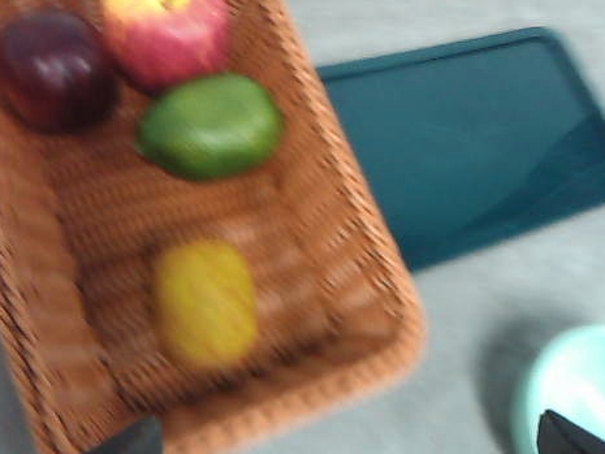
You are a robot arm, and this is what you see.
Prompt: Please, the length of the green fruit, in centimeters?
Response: 8.3

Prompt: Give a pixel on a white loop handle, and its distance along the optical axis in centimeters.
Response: no white loop handle visible

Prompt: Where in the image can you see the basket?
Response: (355, 255)

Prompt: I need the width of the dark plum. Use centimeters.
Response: 5.6

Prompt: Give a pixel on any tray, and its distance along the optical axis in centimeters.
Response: (478, 138), 45.0 centimetres

